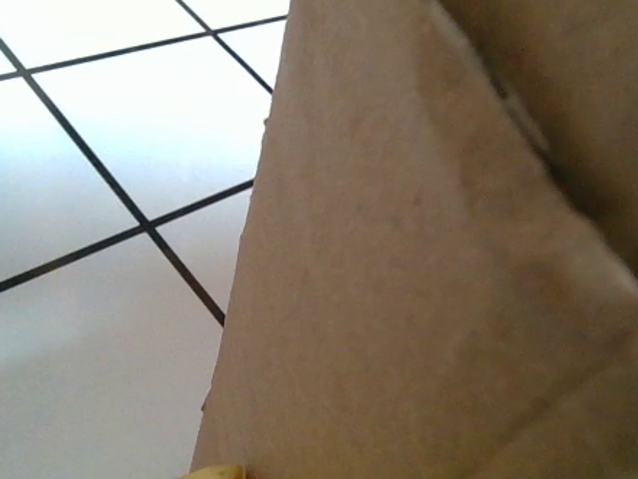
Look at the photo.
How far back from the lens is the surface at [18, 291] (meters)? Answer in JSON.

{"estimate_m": 0.192}

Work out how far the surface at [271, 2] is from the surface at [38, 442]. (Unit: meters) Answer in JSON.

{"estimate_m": 0.281}

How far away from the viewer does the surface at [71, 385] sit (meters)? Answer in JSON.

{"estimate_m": 0.176}

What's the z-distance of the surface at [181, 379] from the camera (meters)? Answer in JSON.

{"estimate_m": 0.186}

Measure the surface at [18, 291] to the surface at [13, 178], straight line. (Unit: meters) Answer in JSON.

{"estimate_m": 0.052}

